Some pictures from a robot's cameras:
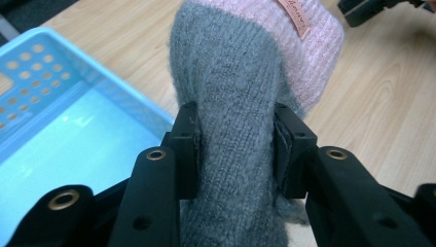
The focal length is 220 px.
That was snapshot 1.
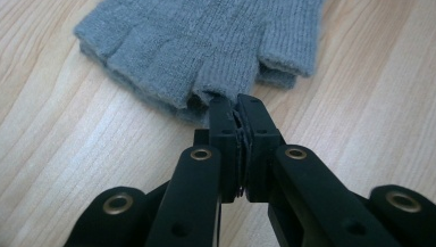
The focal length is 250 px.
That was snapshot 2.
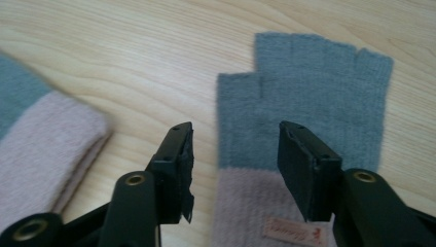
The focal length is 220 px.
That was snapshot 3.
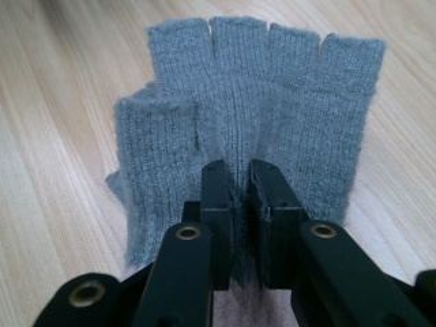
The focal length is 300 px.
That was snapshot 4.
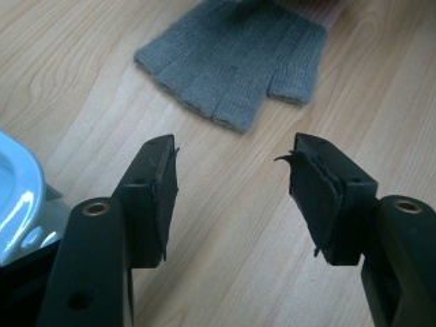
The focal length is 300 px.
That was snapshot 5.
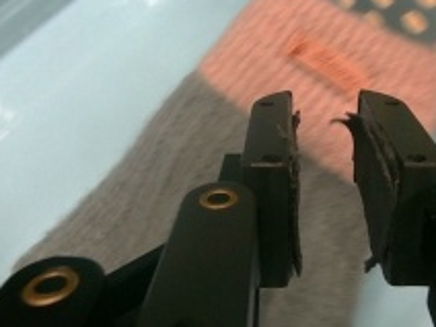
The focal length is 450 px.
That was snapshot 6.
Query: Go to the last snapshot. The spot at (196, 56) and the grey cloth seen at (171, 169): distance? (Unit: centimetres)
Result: 5.3 centimetres
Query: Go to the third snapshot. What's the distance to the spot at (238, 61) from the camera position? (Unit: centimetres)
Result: 16.6 centimetres
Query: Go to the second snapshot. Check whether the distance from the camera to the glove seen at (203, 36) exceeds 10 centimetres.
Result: yes
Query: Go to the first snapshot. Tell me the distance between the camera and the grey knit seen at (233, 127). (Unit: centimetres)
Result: 7.7 centimetres
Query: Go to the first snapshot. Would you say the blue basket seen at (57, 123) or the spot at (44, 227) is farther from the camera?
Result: the blue basket seen at (57, 123)
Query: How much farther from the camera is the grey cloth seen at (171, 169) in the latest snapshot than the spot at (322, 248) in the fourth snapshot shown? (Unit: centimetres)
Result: 12.4 centimetres
